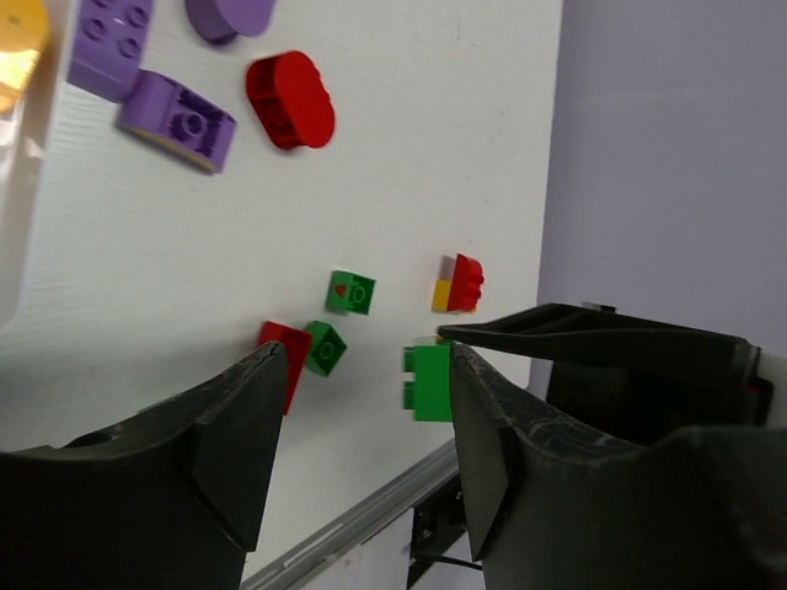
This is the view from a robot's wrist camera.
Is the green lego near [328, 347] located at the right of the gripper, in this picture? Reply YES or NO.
NO
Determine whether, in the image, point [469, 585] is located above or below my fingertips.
below
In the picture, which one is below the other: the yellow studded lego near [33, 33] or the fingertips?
the fingertips
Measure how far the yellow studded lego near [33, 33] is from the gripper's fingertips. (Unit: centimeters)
approximately 19.4 cm
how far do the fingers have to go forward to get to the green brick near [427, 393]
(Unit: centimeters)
approximately 1.5 cm
